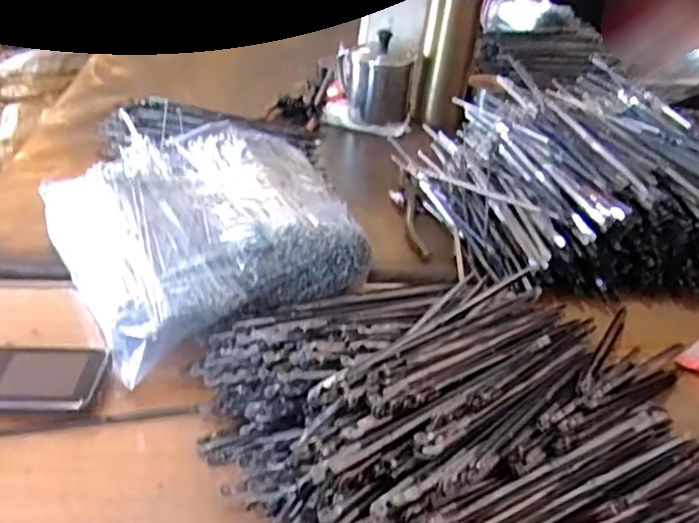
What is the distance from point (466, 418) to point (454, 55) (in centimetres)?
59.0

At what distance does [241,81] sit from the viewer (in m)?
0.898

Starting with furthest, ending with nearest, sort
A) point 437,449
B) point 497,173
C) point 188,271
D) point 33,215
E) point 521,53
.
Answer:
point 521,53
point 497,173
point 33,215
point 188,271
point 437,449

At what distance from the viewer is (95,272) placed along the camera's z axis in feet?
1.419

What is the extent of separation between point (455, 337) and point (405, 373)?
5.5 cm

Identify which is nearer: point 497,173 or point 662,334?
point 662,334

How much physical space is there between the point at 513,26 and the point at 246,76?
1.876 ft

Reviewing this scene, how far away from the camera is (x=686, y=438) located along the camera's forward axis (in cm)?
35.9

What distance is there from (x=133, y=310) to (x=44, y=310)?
115 mm

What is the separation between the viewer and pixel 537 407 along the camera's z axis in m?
0.325

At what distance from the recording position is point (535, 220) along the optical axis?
0.524 metres

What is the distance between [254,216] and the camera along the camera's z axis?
17.96 inches

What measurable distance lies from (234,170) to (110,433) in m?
0.243

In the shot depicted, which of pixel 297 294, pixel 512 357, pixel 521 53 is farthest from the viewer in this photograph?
pixel 521 53

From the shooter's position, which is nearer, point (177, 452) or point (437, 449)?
point (437, 449)

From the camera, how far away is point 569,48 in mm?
1041

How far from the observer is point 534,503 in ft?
0.975

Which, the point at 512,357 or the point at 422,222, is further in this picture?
the point at 422,222

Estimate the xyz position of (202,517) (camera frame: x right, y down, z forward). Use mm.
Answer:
(-83, 145, 338)

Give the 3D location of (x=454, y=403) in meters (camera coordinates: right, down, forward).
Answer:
(0.053, 0.072, 0.302)

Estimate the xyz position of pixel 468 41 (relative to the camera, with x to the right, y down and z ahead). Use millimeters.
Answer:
(152, -280, 762)

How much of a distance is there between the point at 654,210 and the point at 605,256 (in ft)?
0.169

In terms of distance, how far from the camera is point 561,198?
51.4 cm
